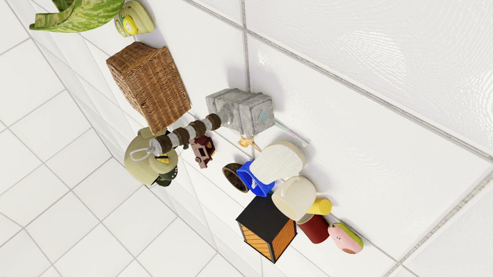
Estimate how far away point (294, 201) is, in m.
0.90
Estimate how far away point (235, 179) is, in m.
1.20
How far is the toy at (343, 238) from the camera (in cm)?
99.0
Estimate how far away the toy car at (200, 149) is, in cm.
126.7
